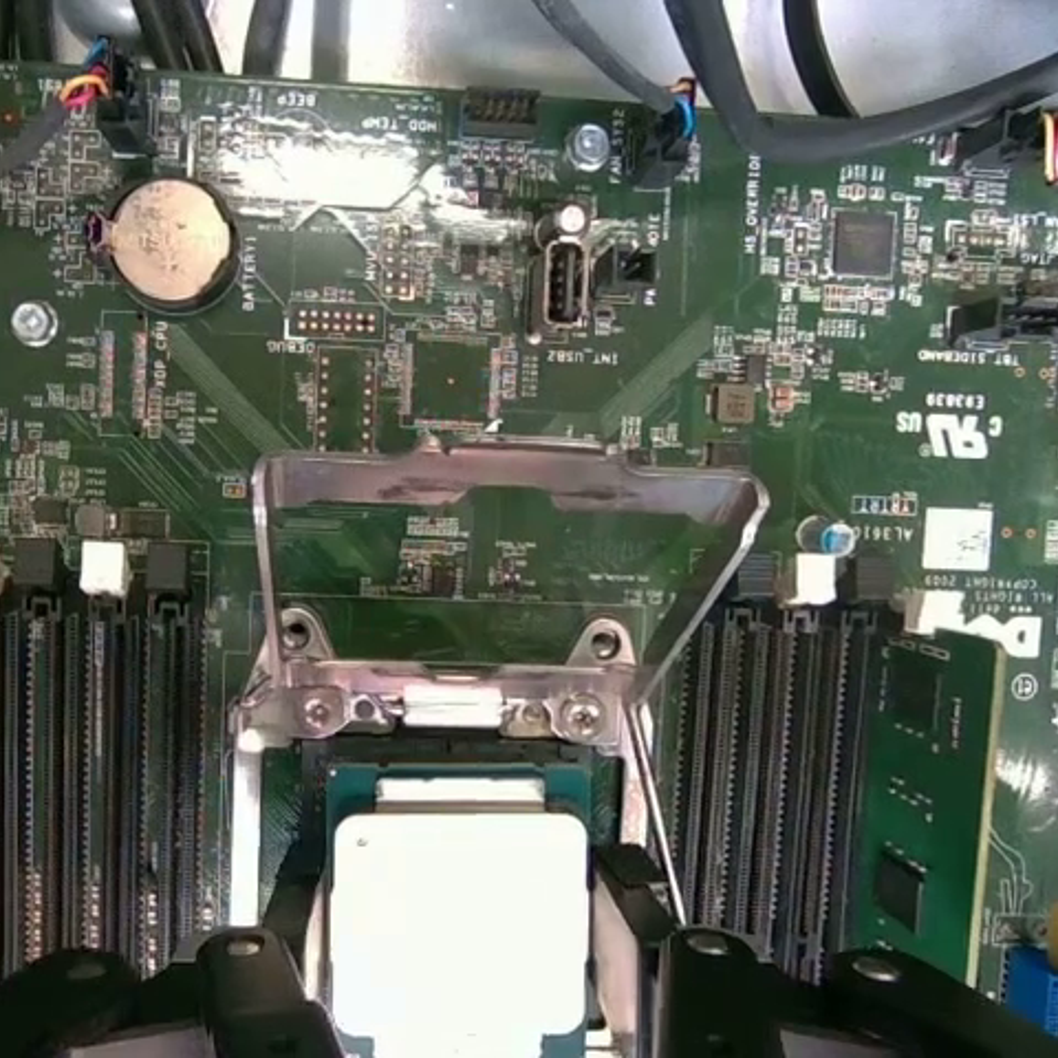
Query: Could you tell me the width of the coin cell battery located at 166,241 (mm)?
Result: Approx. 22 millimeters
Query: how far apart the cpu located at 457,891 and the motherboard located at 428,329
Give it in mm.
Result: Approx. 96 millimeters
